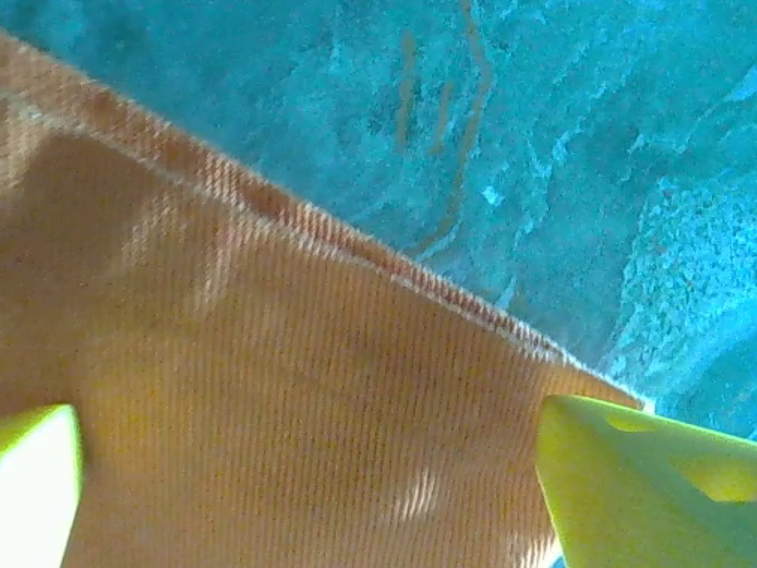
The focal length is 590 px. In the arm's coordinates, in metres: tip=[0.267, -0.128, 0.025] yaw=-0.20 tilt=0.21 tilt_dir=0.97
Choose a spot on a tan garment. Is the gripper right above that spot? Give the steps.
Tan garment: pixel (293, 399)
Where the gripper would land: (305, 402)
Error right in the picture: about -0.002 m
Error up in the picture: about 0.001 m
Picture right, in the arm's axes = (cos(yaw), sin(yaw)) = (cos(-0.20), sin(-0.20)) = (0.980, -0.199)
Picture up, in the arm's axes = (-sin(yaw), cos(yaw)) = (0.199, 0.980)
Move = error right * picture right + error up * picture up = -0.002 * (0.980, -0.199) + 0.001 * (0.199, 0.980) = (-0.002, 0.001) m
Target = tip + move = (0.267, -0.128) + (-0.002, 0.001) = (0.265, -0.127) m
Distance to move = sqrt((-0.002)^2 + 0.001^2) = 0.002 m
Lined up (within 0.02 m)? 0.002 < 0.02, so yes
